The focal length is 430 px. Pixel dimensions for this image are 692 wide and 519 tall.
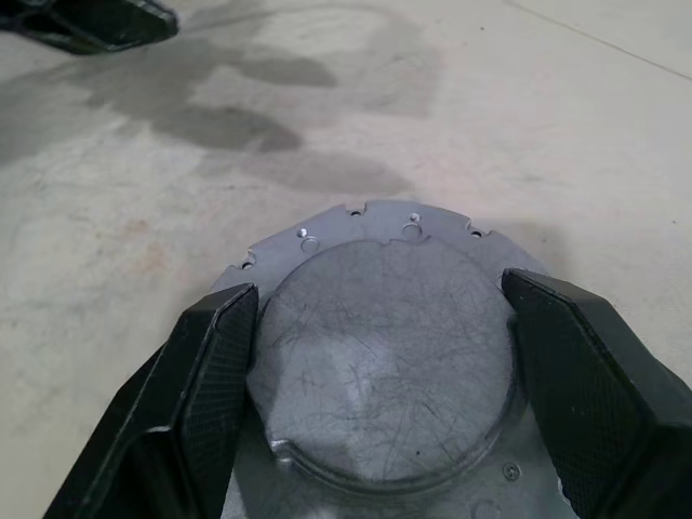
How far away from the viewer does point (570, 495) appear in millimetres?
71

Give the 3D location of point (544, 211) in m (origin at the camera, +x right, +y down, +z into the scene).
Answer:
(0.069, -0.016, 0.143)

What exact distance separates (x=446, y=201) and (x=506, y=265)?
0.048 m

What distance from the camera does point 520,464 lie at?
0.079m

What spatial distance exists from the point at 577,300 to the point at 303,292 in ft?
0.181

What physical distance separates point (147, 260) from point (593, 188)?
0.153 meters

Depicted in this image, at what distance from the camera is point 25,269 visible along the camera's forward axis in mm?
141

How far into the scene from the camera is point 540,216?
14.2cm

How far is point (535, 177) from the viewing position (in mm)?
151

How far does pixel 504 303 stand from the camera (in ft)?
0.309

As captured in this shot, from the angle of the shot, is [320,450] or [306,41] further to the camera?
[306,41]

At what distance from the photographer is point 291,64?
0.201 meters

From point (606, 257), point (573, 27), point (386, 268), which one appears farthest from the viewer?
point (573, 27)

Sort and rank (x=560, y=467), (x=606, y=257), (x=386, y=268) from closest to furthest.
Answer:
1. (x=560, y=467)
2. (x=386, y=268)
3. (x=606, y=257)

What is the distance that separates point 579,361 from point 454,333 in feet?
0.082

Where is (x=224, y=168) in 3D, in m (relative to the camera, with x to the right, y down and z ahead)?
(-0.044, -0.035, 0.163)

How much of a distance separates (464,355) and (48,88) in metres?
0.224

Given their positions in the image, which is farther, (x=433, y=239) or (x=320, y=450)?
(x=433, y=239)

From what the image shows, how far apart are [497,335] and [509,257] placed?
2.9 centimetres

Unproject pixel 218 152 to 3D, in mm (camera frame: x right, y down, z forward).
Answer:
(-48, -42, 168)

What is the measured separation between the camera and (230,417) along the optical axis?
0.254 ft

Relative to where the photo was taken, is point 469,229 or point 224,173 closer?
point 469,229

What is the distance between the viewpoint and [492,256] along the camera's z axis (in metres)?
0.109
